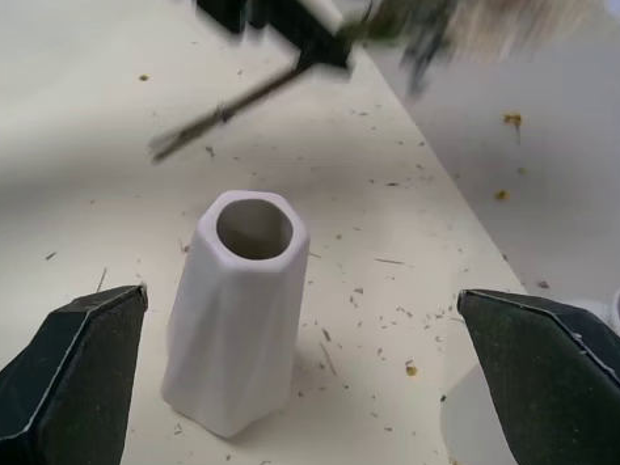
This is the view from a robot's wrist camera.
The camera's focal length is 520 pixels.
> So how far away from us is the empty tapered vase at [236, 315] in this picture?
From where the picture was taken, the empty tapered vase at [236, 315] is about 20.5 cm away.
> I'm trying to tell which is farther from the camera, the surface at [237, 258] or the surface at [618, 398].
Looking at the surface at [237, 258] and the surface at [618, 398], the one further back is the surface at [237, 258].
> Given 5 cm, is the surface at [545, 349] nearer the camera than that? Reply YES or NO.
NO
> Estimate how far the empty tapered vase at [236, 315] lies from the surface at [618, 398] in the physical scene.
The real-world distance between the surface at [618, 398] and the empty tapered vase at [236, 315] is approximately 15.5 cm.
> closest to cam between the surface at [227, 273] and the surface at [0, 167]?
Of the two, the surface at [227, 273] and the surface at [0, 167], the one nearest the camera is the surface at [227, 273].
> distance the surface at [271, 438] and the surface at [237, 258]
As the crow flies, the surface at [271, 438] to the surface at [237, 258] is 15.3 cm.
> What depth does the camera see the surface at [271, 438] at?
Along the camera's viewing axis, the surface at [271, 438] is 29.6 cm out.
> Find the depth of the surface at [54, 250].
Measured from the camera, the surface at [54, 250] is 33.1 cm away.
